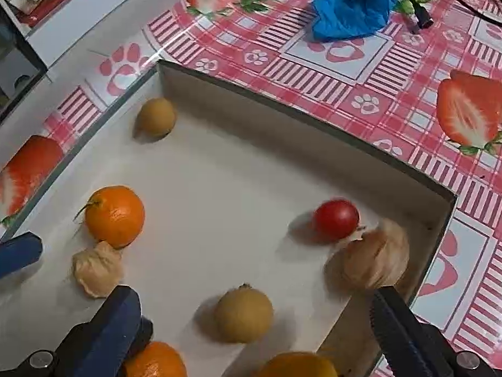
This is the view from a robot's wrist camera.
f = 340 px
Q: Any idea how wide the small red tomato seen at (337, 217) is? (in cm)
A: 2 centimetres
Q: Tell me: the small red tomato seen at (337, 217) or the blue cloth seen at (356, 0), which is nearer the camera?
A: the small red tomato
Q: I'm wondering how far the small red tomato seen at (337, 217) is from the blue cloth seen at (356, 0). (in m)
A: 0.21 metres
